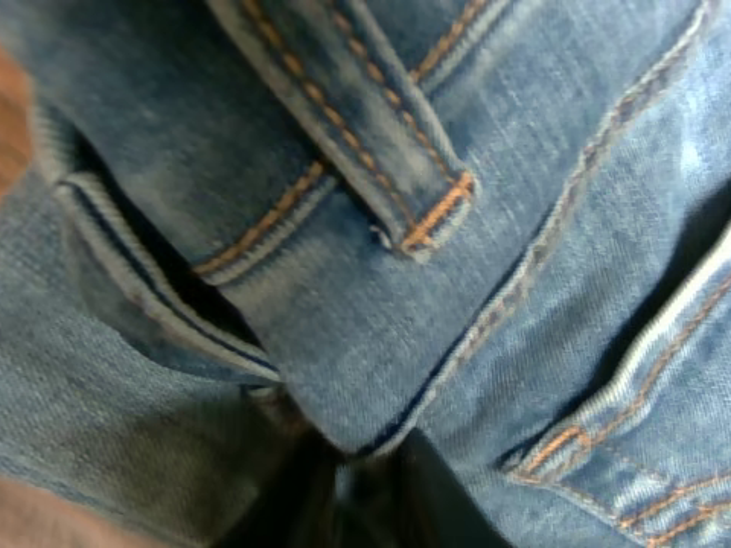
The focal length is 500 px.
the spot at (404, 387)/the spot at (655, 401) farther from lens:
spot at (655, 401)
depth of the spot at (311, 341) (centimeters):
8.3
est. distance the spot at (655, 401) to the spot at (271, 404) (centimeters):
8.9
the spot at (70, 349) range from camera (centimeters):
8.9
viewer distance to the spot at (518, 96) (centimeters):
9.0
